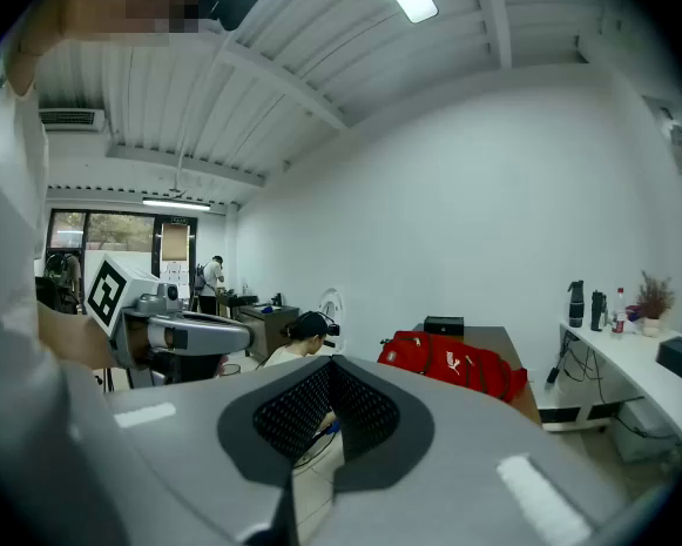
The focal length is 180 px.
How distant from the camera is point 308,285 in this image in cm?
198.8

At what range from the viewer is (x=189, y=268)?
3.35 meters

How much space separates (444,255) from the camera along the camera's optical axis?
1.11m

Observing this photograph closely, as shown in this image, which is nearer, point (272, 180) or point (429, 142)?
point (429, 142)

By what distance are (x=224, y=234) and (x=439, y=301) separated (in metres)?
4.49

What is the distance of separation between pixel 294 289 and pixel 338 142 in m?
1.79

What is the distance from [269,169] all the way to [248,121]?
1.05 metres

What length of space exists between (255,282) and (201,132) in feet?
7.81

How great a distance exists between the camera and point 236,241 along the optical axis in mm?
3559

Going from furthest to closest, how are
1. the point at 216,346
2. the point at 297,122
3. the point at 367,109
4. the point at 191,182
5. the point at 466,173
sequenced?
1. the point at 191,182
2. the point at 297,122
3. the point at 367,109
4. the point at 466,173
5. the point at 216,346

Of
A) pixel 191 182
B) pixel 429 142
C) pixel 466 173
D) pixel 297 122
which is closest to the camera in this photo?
pixel 466 173

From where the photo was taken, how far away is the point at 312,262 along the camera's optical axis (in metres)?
1.94

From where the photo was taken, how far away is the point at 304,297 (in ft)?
6.66

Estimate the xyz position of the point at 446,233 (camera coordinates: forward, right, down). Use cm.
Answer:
(110.0, 72.1, -27.1)

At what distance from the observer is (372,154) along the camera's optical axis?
1.44m

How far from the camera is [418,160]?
1188 mm

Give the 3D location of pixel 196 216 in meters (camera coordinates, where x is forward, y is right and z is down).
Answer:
(3.390, -3.433, -1.357)

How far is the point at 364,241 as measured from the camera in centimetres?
151.6

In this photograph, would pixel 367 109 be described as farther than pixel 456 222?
Yes

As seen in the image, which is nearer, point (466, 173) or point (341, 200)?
point (466, 173)

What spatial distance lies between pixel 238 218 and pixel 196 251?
129.7 cm

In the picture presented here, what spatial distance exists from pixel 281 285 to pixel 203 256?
8.807 ft

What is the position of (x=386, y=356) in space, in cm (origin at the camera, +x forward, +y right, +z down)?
(55.9, 15.6, 28.1)
